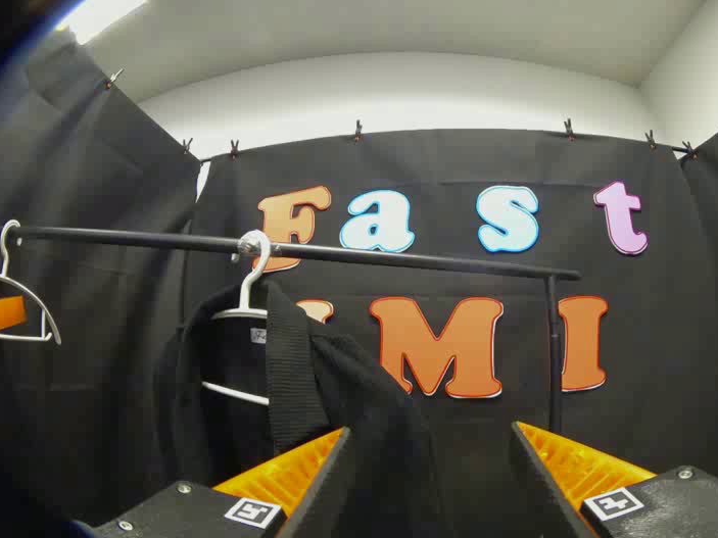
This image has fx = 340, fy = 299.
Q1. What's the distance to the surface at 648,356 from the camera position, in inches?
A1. I'd estimate 25.9 in.

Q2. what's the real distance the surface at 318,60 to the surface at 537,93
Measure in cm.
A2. approx 163.3 cm

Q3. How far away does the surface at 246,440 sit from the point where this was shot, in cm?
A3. Around 32.4 cm.

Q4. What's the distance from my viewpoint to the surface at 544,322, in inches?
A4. 31.3 in from the camera.

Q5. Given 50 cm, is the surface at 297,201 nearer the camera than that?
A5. no

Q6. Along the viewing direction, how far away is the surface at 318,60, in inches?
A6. Approximately 79.7 in.

